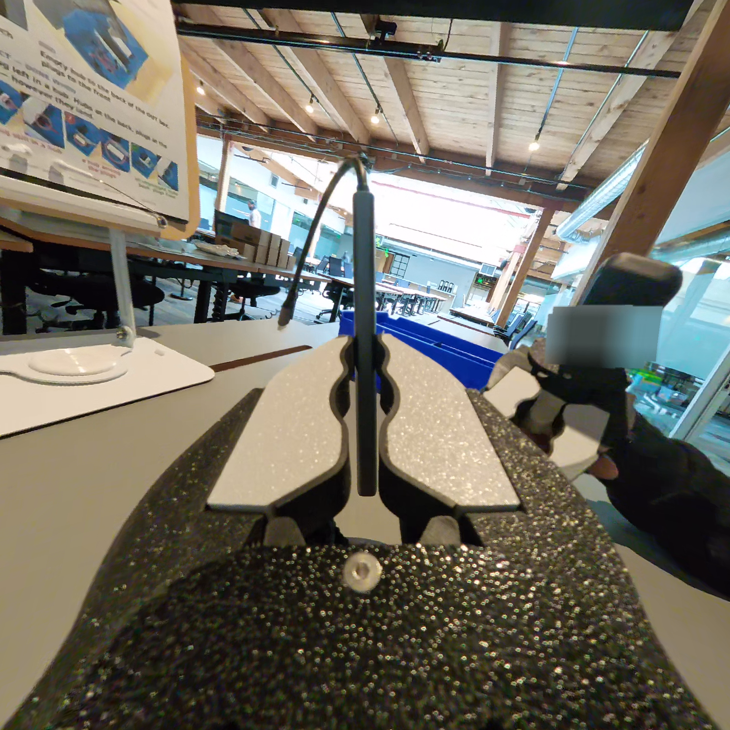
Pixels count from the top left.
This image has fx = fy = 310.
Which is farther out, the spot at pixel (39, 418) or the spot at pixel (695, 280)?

spot at pixel (695, 280)

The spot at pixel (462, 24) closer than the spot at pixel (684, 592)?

No.

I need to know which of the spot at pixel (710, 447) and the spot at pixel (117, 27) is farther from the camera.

spot at pixel (710, 447)

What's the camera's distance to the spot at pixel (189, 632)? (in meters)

0.043

